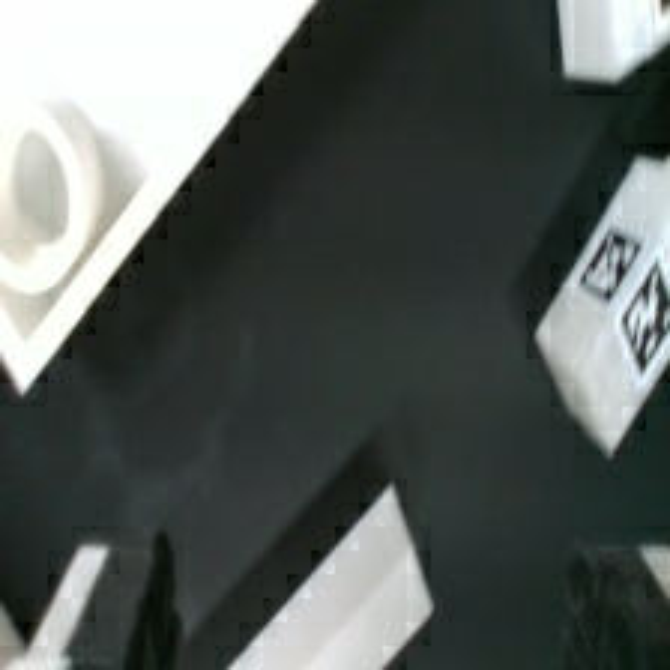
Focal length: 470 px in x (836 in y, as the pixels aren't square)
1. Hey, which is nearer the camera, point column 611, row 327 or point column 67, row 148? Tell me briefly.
Point column 67, row 148, it seems.
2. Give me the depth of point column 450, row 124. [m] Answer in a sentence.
Its depth is about 0.197 m.
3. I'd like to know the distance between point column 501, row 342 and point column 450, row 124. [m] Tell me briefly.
About 0.063 m, straight-line.
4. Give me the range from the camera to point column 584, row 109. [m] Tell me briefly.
Looks like 0.208 m.
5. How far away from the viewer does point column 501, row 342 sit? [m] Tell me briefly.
Somewhere near 0.219 m.
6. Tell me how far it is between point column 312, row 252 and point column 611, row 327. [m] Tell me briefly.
Roughly 0.123 m.
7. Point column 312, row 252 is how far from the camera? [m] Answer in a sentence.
It's roughly 0.194 m from the lens.
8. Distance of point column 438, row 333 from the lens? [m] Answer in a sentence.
Its depth is about 0.212 m.
